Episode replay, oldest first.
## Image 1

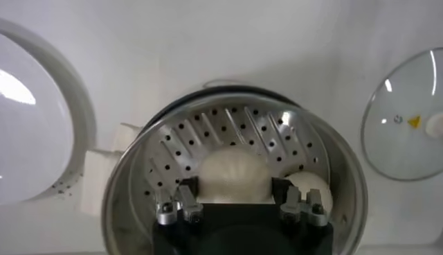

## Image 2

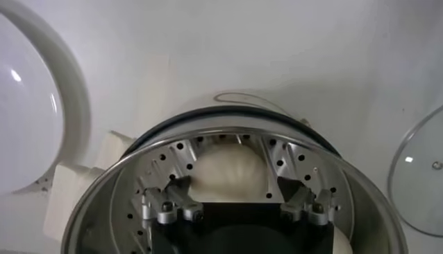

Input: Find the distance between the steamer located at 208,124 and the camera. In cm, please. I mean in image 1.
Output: 29.1 cm.
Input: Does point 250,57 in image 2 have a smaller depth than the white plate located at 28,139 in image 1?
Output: Yep.
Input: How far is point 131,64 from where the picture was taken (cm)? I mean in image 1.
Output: 39.6 cm.
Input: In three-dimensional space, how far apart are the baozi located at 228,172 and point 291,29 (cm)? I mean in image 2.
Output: 24.5 cm.
